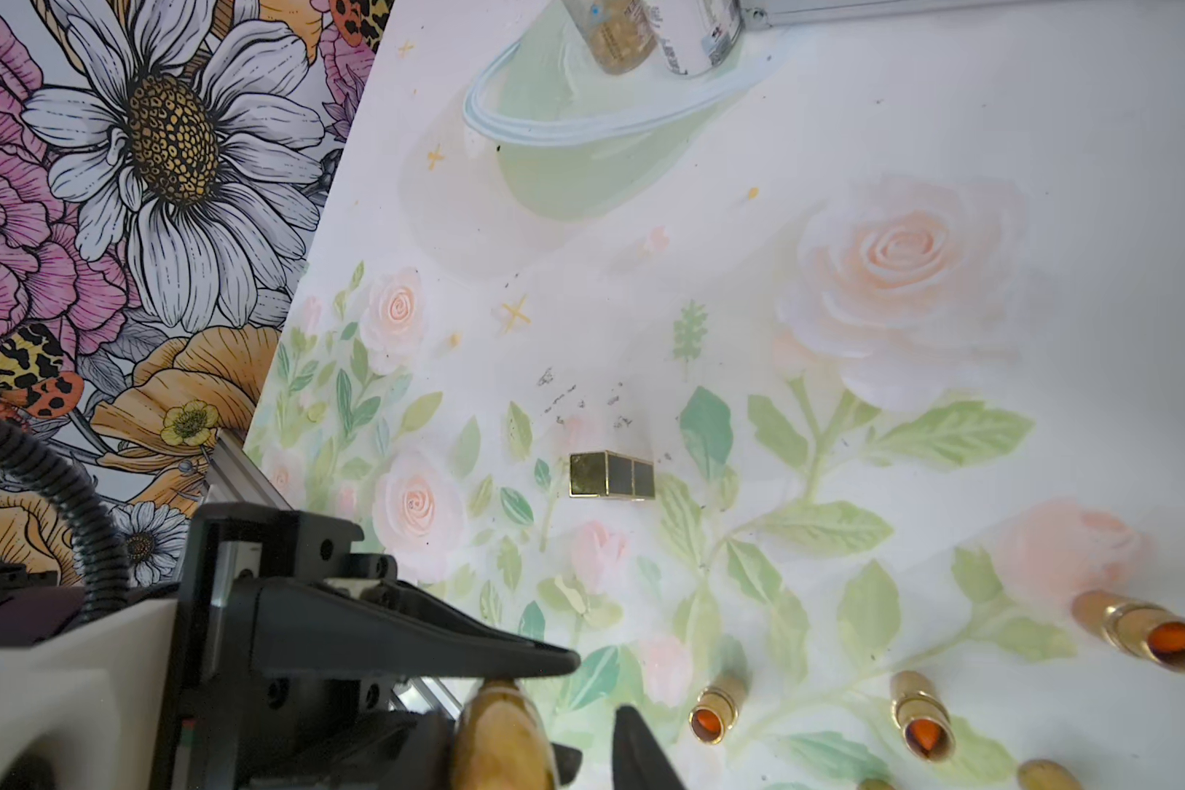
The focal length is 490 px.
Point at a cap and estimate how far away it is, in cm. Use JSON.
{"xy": [502, 769], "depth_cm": 8.1}
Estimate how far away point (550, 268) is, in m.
0.381
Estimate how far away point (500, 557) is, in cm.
38.0
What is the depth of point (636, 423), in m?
0.330
